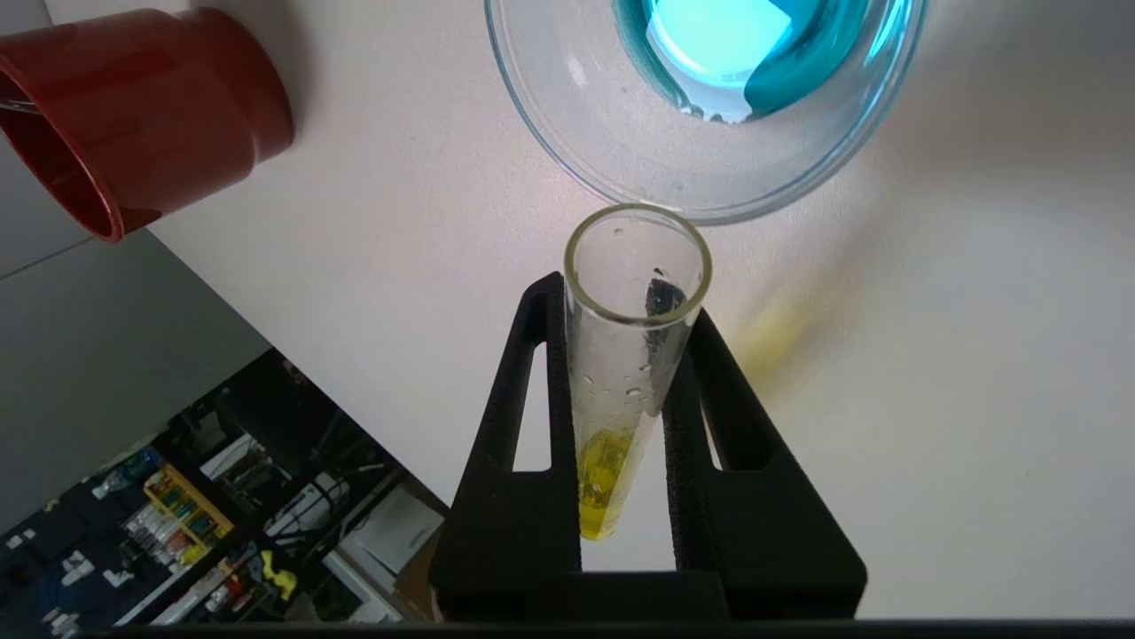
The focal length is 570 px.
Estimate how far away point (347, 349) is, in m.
0.405
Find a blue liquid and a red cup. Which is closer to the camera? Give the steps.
Blue liquid: at (734, 56), depth: about 14.5 cm
Red cup: at (152, 85), depth: about 22.1 cm
Comparison: 14.5 < 22.1
Closer to the camera: blue liquid
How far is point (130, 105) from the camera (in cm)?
21.5
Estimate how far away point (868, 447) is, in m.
0.190
